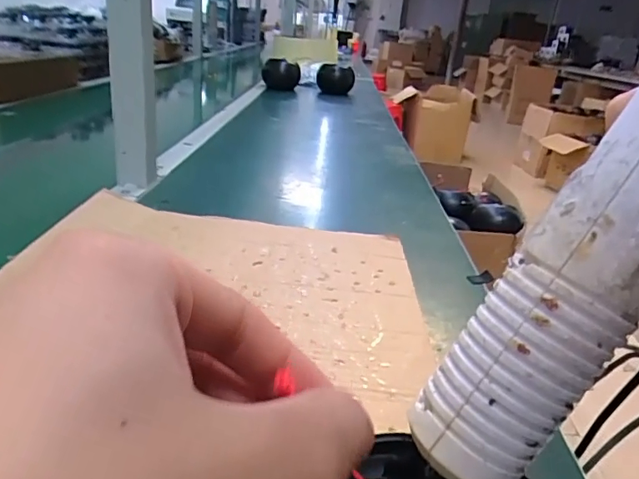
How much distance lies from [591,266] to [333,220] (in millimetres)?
520

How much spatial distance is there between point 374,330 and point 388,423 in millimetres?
96

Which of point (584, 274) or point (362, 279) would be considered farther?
point (362, 279)

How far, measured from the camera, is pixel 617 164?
0.14 m

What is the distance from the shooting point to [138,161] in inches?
25.52

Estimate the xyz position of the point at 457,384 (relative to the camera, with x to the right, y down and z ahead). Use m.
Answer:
(0.042, 0.044, 0.152)

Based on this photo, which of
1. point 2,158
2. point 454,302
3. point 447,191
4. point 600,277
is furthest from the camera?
point 447,191

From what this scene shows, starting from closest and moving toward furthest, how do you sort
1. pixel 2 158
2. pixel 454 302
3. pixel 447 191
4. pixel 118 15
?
1. pixel 454 302
2. pixel 118 15
3. pixel 2 158
4. pixel 447 191

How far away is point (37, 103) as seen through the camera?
3.843ft

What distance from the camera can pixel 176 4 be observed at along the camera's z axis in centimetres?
247.5

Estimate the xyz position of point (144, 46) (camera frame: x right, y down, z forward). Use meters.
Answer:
(-0.208, -0.230, 0.601)

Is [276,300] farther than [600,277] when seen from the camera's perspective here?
Yes

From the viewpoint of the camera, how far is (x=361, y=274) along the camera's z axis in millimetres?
482

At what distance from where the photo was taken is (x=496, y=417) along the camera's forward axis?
14.4cm

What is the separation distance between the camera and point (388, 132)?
1186 mm

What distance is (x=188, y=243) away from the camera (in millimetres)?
506

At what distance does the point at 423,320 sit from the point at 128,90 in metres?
0.45

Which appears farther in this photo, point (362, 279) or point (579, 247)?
point (362, 279)

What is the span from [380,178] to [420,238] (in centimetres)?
24.6

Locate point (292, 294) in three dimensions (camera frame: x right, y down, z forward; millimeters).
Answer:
(-23, 48, 436)

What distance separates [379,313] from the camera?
421 mm

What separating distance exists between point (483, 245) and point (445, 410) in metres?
1.02

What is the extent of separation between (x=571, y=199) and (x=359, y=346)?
0.26 meters
